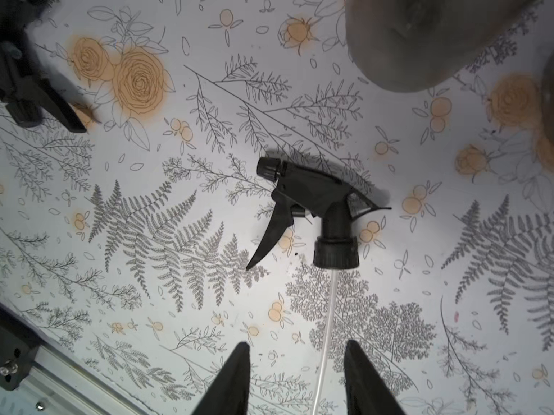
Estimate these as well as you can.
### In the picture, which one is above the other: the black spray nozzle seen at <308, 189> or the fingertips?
the black spray nozzle seen at <308, 189>

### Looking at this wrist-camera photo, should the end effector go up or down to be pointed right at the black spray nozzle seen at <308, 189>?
up

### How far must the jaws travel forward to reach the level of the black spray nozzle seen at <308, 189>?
8.9 centimetres

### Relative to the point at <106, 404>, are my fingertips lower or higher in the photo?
higher

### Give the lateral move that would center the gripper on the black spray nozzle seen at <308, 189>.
right: 0.8 centimetres

